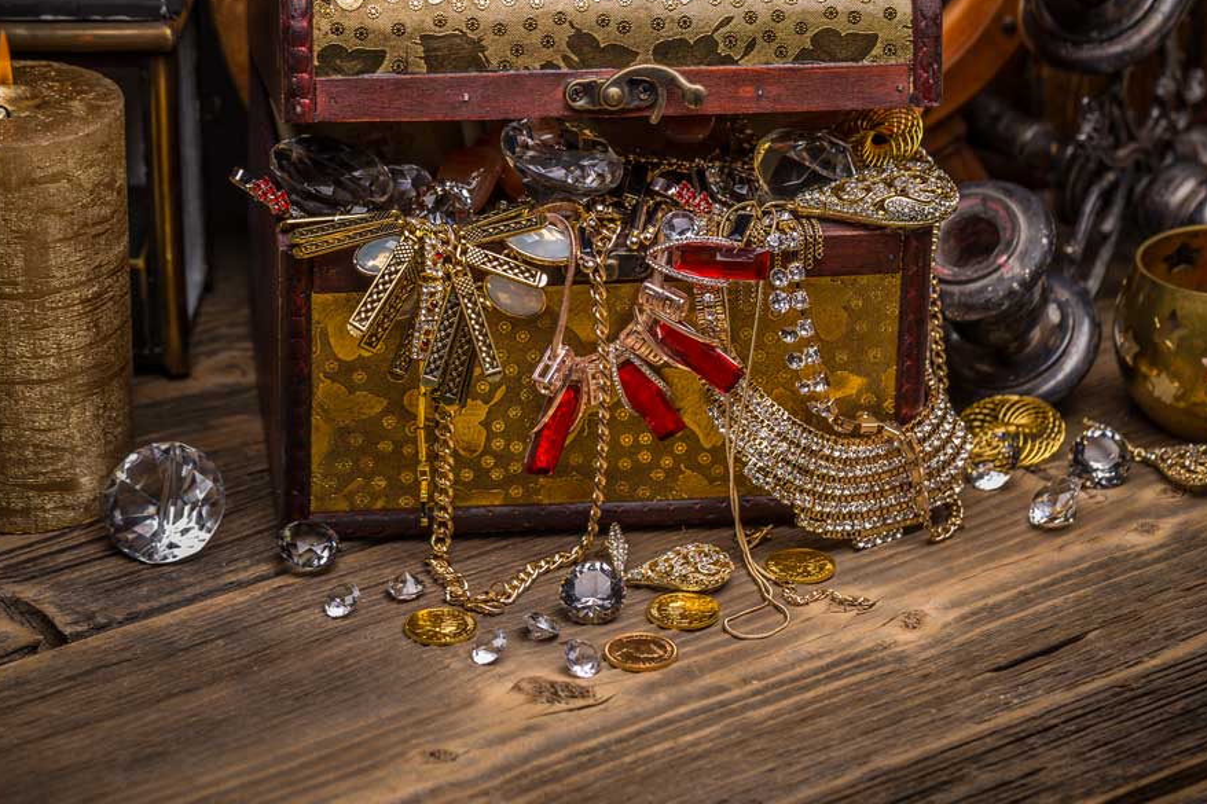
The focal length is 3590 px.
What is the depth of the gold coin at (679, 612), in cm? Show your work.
Edge pixels: (647, 609), (720, 614)
Physical span ≈ 2.2 cm
Apparent span = sqrt((720 - 647)^2 + (614 - 609)^2) = 73 px
Depth = focal length * physical span / apparent span = 3590 * 2.2 / 73 = 108.2 cm
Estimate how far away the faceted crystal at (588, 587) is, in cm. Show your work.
Edge pixels: (592, 558), (592, 624)
Physical span ≈ 1.9 cm
Apparent span = 624 - 558 = 66 px
Depth = focal length * physical span / apparent span = 3590 * 1.9 / 66 = 103.3 cm
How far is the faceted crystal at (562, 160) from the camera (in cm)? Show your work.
Edge pixels: (503, 156), (624, 161)
Physical span ≈ 3.6 cm
Apparent span = sqrt((624 - 503)^2 + (161 - 156)^2) = 121 px
Depth = focal length * physical span / apparent span = 3590 * 3.6 / 121 = 106.8 cm
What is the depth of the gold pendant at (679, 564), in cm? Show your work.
Edge pixels: (628, 570), (731, 578)
Physical span ≈ 3.1 cm
Apparent span = sqrt((731 - 628)^2 + (578 - 570)^2) = 103 px
Depth = focal length * physical span / apparent span = 3590 * 3.1 / 103 = 108.0 cm
